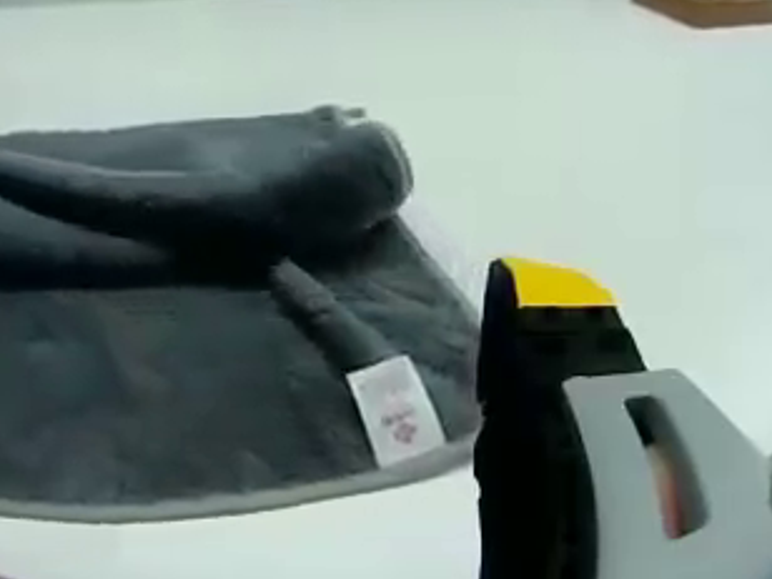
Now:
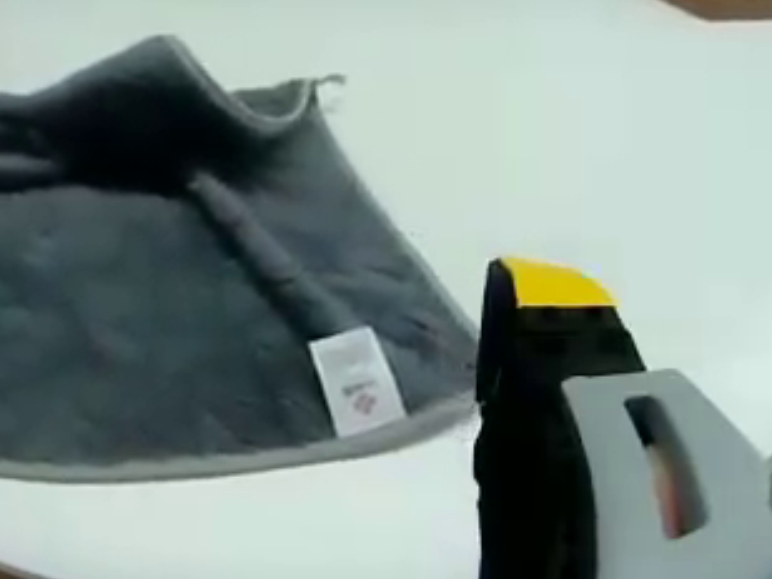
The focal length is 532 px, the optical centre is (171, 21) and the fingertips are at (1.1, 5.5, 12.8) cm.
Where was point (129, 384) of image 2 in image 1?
[161, 419]
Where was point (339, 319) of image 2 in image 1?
[375, 348]
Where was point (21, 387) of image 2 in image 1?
[49, 424]
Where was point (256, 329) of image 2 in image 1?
[291, 361]
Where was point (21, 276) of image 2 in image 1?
[45, 310]
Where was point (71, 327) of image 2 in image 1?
[99, 361]
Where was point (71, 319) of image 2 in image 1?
[99, 353]
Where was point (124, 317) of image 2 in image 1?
[153, 350]
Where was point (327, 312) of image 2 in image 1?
[362, 341]
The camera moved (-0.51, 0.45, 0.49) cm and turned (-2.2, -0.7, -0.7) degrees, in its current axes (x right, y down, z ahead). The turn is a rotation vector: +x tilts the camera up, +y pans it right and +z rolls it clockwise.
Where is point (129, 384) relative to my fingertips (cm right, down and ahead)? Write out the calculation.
Same point in image 1: (161, 419)
Lens distortion: too large to triangulate
Estimated depth ≈ 20.3 cm
Right of the camera ≈ -2.0 cm
Down from the camera ≈ 16.8 cm
From the fingertips = (right, down, depth) − fingertips = (-2.0, 16.8, 20.3) − (1.1, 5.5, 12.8) = (-3.1, 11.3, 7.5) cm
Between the fingers? no
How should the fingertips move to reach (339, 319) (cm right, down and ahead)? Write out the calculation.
Same point in image 1: (375, 348)
Lens distortion: too large to triangulate
Estimated depth ≈ 21.9 cm
Right of the camera ≈ 8.1 cm
Down from the camera ≈ 14.4 cm
From the fingertips = (right, down, depth) − fingertips = (8.1, 14.4, 21.9) − (1.1, 5.5, 12.8) = (7.0, 8.9, 9.1) cm
Between the fingers? no
